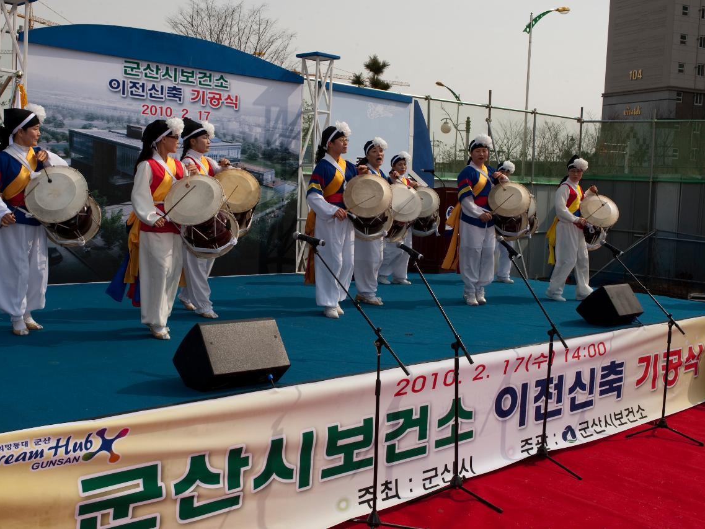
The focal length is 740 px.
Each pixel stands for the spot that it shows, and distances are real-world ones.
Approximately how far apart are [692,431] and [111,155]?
6.08 meters

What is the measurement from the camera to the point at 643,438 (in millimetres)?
5592

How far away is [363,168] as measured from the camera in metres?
6.52

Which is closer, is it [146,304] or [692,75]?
[146,304]

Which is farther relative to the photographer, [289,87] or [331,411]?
[289,87]

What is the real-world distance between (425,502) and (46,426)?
2196mm

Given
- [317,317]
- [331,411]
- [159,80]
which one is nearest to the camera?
[331,411]

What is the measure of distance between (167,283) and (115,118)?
3393 mm

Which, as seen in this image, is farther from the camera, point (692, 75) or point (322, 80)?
point (692, 75)

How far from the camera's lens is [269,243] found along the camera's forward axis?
931 centimetres

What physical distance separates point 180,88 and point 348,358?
4697mm

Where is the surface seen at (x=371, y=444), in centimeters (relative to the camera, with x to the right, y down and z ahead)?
(10, 97, 400)

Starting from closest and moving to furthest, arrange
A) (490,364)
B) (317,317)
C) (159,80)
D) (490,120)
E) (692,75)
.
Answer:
(490,364) < (317,317) < (159,80) < (490,120) < (692,75)

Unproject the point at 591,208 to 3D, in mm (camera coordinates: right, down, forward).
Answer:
(2511, -592, 7829)

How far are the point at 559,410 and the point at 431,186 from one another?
6.85m

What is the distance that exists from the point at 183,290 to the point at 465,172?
2913mm

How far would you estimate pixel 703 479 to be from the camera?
15.6ft

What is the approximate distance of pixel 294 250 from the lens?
9.59 metres

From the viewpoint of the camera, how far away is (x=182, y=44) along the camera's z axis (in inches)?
322

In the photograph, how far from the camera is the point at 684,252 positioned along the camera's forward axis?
14665 millimetres

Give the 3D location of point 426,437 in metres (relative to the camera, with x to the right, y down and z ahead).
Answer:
(0.43, 0.99, 4.27)

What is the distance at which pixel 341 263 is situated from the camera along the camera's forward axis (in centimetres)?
645

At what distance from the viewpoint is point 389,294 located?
26.3ft
